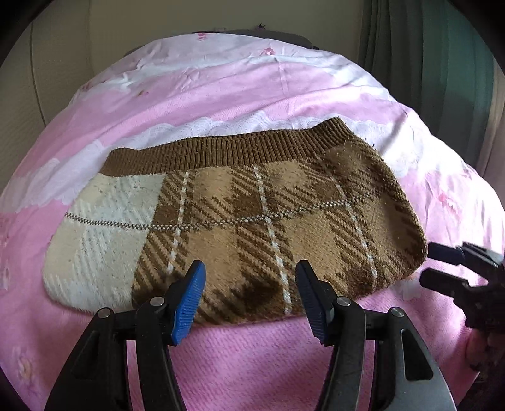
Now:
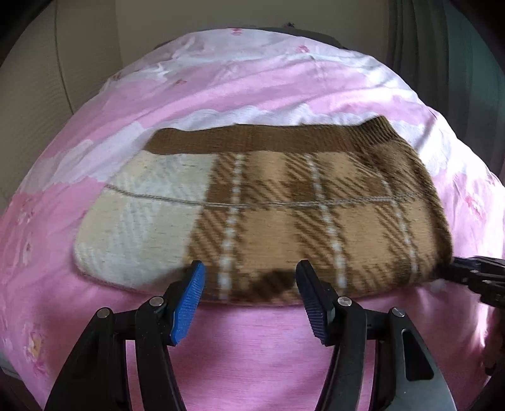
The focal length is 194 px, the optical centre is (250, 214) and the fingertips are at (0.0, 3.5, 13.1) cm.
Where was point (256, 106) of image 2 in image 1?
[210, 117]
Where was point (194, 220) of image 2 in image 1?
[142, 245]
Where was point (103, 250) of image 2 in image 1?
[68, 279]
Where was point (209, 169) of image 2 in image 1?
[158, 190]
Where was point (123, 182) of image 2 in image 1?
[81, 209]
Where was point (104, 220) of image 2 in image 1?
[66, 249]
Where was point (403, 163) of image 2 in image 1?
[358, 163]
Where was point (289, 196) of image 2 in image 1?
[232, 213]
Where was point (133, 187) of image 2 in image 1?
[89, 213]
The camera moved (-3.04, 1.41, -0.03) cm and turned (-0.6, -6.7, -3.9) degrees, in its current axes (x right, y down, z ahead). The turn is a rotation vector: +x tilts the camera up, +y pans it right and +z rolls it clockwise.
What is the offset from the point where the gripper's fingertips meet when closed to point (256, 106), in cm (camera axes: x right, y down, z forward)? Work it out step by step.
Same point in image 1: (210, 117)
Lens distortion: too large to triangulate
Estimated depth: about 26.7 cm
Right of the camera: about 1.0 cm
Down from the camera: about -16.6 cm
From the fingertips = (right, down, depth) - fingertips = (1.0, -16.6, 26.7) - (0.0, 3.5, 13.1) = (1.0, -20.1, 13.6) cm
Would the fingertips close on that exact spot? no
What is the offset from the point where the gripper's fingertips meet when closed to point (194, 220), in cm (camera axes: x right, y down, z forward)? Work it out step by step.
Same point in image 1: (142, 245)
Lens distortion: too large to triangulate
Estimated depth: about 16.2 cm
Right of the camera = (x - centre x) * depth / focal length = (194 - 250) * 16.2 / 194 = -4.7 cm
Down from the camera = (y - centre y) * depth / focal length = (220 - 214) * 16.2 / 194 = 0.5 cm
From the fingertips = (right, down, depth) - fingertips = (-4.7, 0.5, 16.2) - (0.0, 3.5, 13.1) = (-4.7, -3.0, 3.1) cm
Would the fingertips close on that exact spot? no
